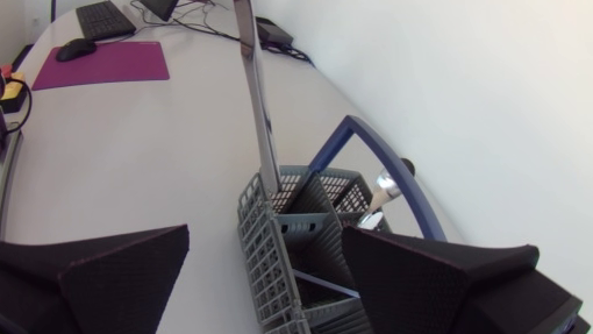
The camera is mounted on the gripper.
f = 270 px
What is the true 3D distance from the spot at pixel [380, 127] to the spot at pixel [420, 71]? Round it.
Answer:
22 centimeters
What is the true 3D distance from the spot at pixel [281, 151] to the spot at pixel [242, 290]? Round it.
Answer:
29 centimeters
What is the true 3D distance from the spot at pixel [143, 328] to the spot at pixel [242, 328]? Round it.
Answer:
25 centimeters
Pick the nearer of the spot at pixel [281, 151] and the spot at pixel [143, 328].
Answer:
the spot at pixel [143, 328]
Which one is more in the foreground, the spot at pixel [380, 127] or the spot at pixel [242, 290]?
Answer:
the spot at pixel [242, 290]
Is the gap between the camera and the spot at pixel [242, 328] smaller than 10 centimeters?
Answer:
no
